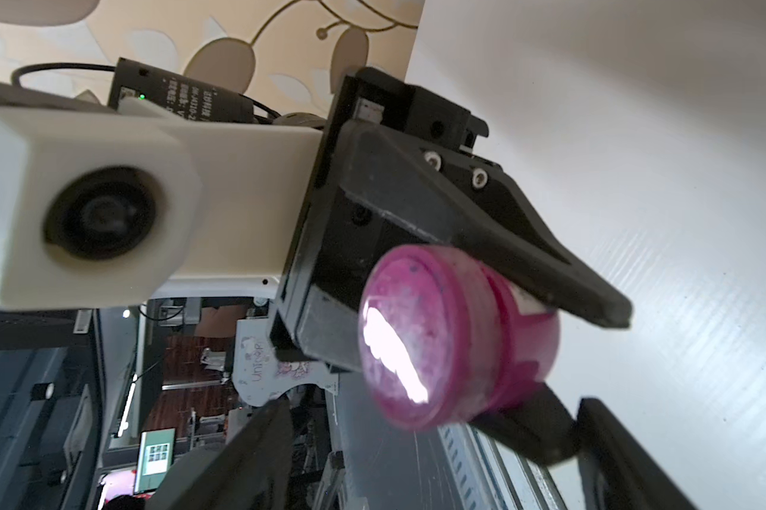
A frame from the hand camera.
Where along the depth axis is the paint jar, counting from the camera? 3.0 in
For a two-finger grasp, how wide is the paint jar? 1.8 in
